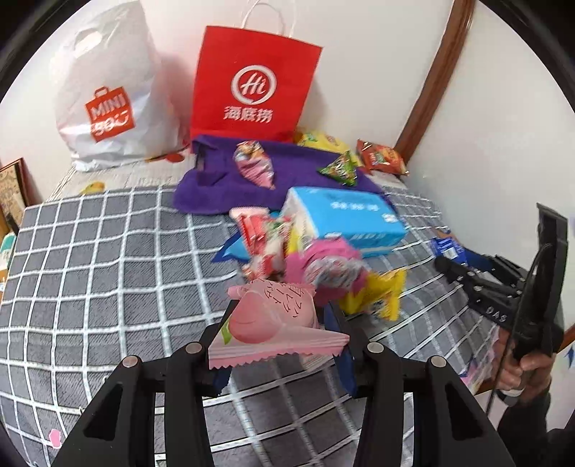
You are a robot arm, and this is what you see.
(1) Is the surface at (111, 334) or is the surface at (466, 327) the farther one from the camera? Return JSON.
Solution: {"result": "surface at (466, 327)"}
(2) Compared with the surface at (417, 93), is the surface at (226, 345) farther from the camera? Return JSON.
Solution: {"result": false}
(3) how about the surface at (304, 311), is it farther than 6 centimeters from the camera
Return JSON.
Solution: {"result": true}
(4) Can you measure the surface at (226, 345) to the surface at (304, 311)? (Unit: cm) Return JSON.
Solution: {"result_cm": 4.2}
